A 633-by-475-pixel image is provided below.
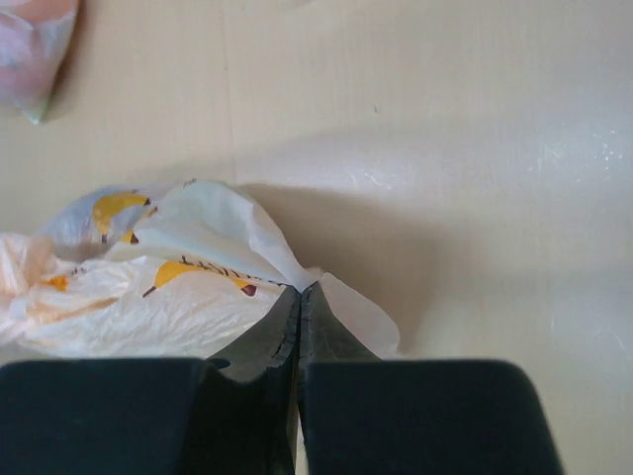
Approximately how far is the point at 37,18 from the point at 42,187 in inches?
7.67

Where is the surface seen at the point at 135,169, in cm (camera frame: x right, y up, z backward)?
(-19.4, 7.5, -41.4)

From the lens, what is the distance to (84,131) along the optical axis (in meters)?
0.444

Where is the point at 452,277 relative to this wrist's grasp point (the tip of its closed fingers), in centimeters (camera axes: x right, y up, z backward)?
(10.4, -0.8, -14.0)

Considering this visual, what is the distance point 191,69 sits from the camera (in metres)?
0.375

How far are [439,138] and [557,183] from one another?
0.275 ft

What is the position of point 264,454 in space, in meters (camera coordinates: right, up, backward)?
(-0.009, -0.034, -0.062)

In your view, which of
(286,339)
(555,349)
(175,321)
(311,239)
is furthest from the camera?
(311,239)

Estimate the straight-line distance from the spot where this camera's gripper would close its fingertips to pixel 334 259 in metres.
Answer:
0.178

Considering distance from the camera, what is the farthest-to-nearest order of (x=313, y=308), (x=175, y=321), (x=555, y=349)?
(x=555, y=349), (x=175, y=321), (x=313, y=308)

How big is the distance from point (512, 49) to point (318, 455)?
0.996 feet

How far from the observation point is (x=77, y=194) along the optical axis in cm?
45.7

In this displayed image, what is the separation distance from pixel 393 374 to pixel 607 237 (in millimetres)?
279

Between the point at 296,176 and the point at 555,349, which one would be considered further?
the point at 296,176

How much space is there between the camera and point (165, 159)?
396 mm

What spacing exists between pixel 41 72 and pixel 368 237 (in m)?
0.385

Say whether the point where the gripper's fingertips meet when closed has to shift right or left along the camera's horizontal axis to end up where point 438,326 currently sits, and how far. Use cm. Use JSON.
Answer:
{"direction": "right", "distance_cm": 9.6}

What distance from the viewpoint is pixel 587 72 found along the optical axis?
0.245m

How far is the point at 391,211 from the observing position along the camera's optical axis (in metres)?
0.304

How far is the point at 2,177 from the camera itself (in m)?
0.519

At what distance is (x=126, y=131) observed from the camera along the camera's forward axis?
1.367 ft

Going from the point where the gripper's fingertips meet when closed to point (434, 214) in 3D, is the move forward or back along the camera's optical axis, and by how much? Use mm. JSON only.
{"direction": "forward", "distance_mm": 141}

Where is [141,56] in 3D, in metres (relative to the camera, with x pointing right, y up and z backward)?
(-0.183, 0.190, -0.400)

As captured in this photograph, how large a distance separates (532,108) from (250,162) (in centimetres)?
22.6

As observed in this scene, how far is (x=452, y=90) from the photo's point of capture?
0.915 feet

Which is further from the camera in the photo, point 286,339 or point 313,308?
point 313,308
